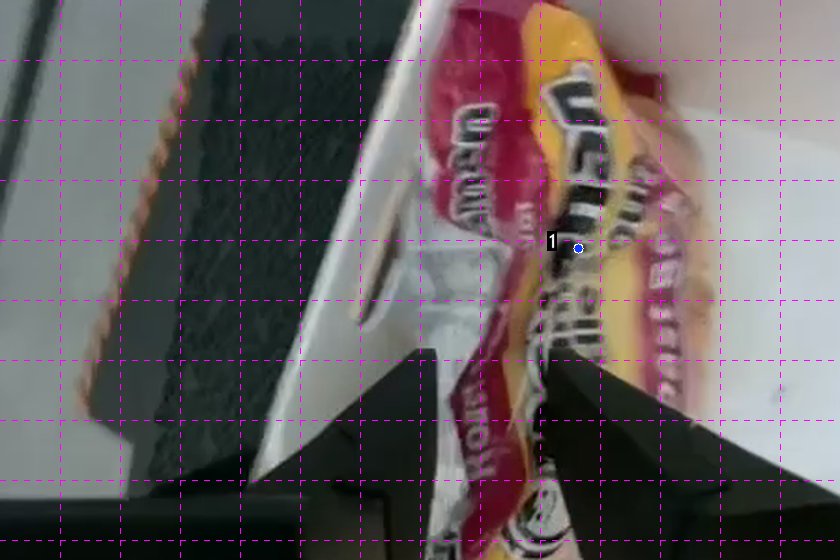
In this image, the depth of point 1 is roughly 10.5 cm.
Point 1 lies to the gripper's right.
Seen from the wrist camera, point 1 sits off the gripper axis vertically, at 2.3 cm up.
